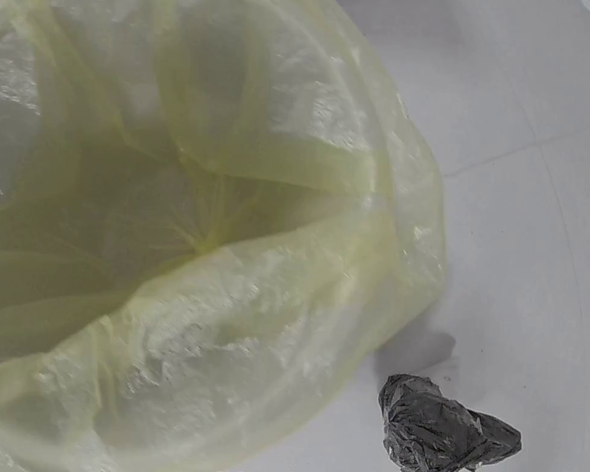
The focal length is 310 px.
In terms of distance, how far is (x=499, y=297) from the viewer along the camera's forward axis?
1.322 feet

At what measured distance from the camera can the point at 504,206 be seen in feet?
1.381

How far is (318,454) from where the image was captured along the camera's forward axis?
0.327 metres

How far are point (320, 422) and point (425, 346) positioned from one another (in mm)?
162

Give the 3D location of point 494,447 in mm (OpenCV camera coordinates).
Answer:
(163, 146, 189)

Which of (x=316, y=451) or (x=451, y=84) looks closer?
(x=316, y=451)

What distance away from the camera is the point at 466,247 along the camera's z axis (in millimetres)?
399

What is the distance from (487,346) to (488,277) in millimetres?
92

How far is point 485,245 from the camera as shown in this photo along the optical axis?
0.406 meters

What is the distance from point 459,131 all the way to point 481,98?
0.084 meters

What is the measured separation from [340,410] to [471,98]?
463 mm

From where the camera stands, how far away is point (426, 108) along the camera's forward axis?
0.414 metres

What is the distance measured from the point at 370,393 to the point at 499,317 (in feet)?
0.708

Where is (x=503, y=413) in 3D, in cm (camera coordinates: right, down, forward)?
(33.0, 23.8, 38.8)

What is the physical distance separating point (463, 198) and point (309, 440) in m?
0.365

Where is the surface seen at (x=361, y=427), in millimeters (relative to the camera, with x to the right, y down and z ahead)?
(92, 228, 342)

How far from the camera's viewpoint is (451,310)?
1.261 feet

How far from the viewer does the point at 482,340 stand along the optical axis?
15.35 inches

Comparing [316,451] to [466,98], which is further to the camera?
[466,98]

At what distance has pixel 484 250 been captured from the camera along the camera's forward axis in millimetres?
405

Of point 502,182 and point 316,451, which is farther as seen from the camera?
point 502,182
